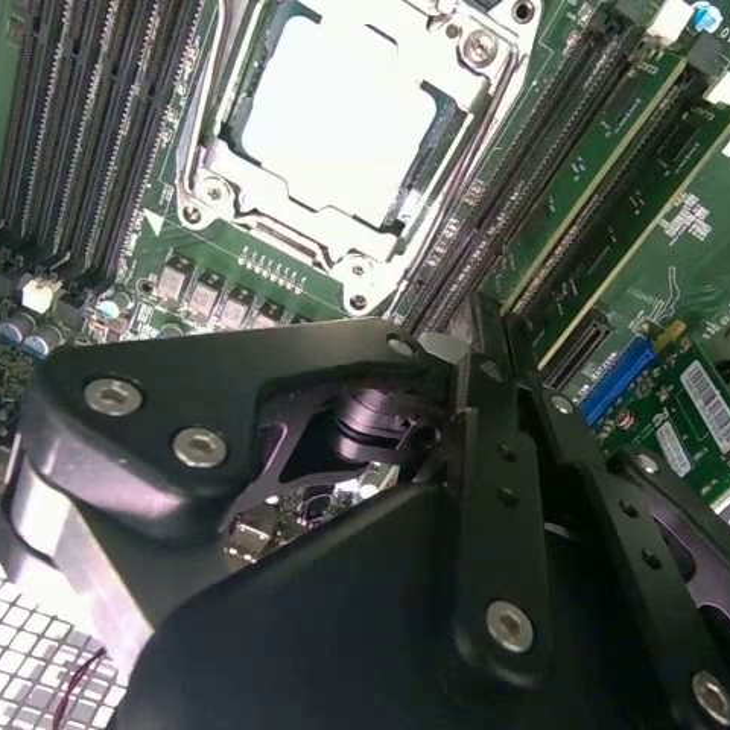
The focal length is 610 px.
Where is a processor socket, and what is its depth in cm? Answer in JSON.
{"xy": [361, 110], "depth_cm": 15.8}
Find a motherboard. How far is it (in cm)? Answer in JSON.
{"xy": [621, 168], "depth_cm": 16.5}
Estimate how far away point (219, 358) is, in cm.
9.0
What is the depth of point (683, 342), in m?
0.177
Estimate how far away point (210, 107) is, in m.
0.163
